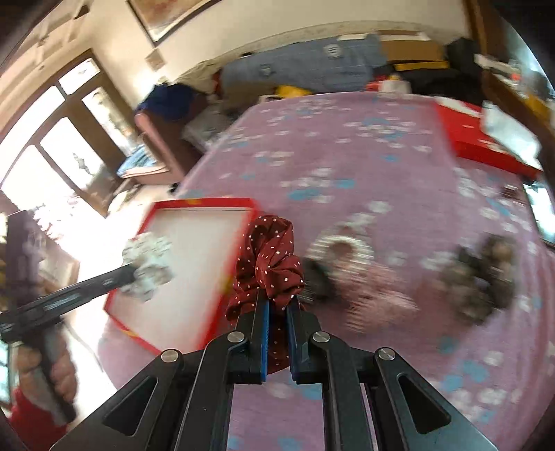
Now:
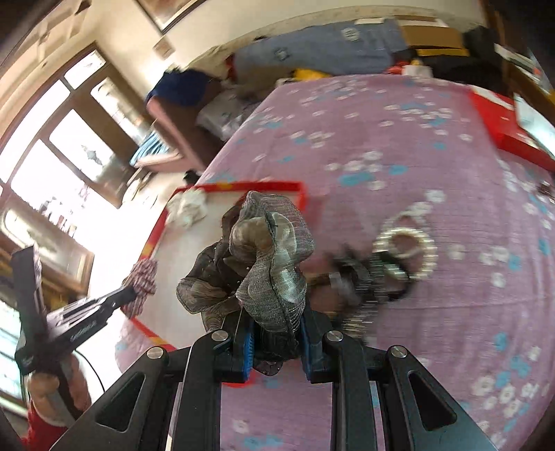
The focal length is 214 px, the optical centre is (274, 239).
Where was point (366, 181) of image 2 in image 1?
[313, 196]
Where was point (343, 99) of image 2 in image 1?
[308, 118]
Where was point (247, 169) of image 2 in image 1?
[213, 186]
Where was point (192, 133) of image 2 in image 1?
[177, 146]
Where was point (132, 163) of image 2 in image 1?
[119, 173]
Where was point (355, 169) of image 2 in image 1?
[306, 184]
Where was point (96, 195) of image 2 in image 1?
[84, 204]
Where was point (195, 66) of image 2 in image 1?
[184, 80]
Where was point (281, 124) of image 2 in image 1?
[248, 144]
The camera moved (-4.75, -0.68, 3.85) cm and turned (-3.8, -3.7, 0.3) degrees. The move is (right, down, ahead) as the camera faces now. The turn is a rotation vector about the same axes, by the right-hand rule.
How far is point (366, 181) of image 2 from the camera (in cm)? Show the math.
Match in image 1: (313, 196)
Lens distortion: too large to triangulate
Depth by eye ≈ 26.8 cm
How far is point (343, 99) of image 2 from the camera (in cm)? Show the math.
Match in image 1: (308, 118)
Lens distortion: too large to triangulate
Depth by eye ≈ 39.8 cm
